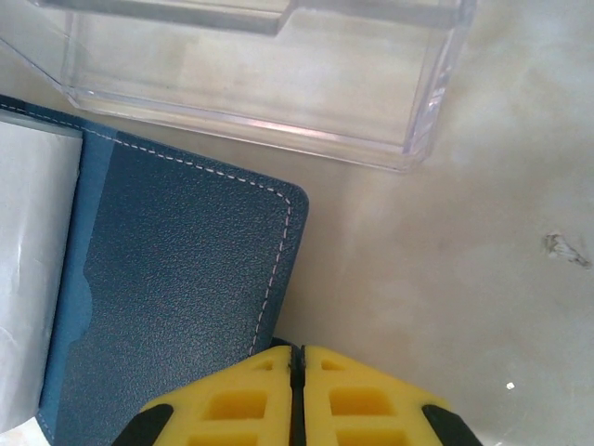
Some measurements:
depth of the spot at pixel column 135, row 258 = 9.6 cm
d(the spot at pixel column 135, row 258, the spot at pixel column 305, row 105) = 6.1 cm
the spot at pixel column 109, row 170 camera distance = 9.8 cm
the spot at pixel column 34, row 384 camera depth = 10.7 cm
